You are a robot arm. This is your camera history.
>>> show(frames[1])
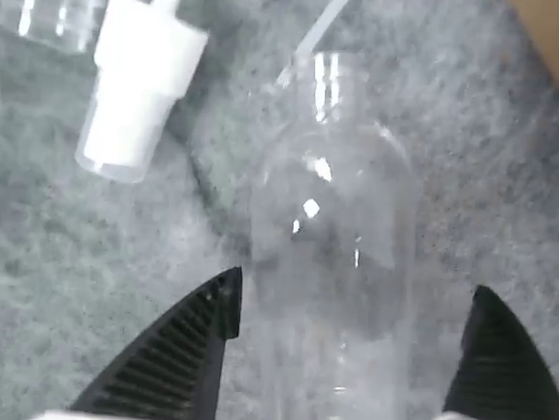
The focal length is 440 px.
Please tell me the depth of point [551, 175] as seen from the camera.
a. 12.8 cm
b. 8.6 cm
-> a.
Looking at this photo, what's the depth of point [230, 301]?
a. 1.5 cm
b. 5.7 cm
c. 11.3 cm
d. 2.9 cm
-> c.
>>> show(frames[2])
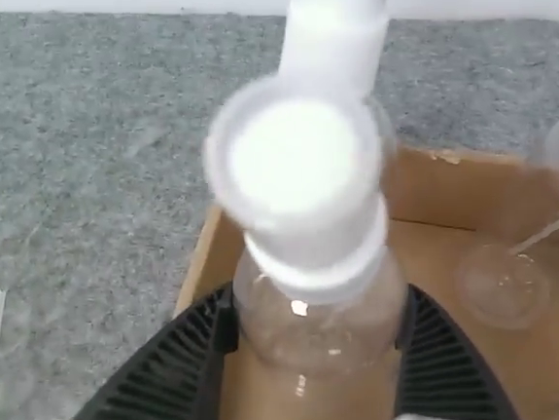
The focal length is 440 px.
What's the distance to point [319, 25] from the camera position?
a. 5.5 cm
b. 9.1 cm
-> b.
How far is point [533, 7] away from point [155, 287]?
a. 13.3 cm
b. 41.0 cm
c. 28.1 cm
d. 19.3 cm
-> c.
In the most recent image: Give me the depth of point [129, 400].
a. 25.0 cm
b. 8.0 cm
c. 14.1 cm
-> b.
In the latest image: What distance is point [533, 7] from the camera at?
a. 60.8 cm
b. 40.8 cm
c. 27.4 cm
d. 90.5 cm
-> c.
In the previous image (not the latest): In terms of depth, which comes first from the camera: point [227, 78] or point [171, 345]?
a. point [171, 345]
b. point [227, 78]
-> a.
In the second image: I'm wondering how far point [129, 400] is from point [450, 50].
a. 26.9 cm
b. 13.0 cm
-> a.
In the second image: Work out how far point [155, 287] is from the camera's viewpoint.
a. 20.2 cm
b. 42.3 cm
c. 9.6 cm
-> a.
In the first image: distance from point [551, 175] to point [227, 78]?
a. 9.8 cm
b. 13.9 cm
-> a.
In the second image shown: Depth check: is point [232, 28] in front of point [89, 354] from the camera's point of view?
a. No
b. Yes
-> a.
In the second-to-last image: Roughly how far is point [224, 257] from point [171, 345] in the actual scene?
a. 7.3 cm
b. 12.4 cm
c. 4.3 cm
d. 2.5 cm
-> c.
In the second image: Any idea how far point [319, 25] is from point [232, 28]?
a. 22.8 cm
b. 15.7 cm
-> a.
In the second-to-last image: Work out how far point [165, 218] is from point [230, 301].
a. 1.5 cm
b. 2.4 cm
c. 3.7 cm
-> c.
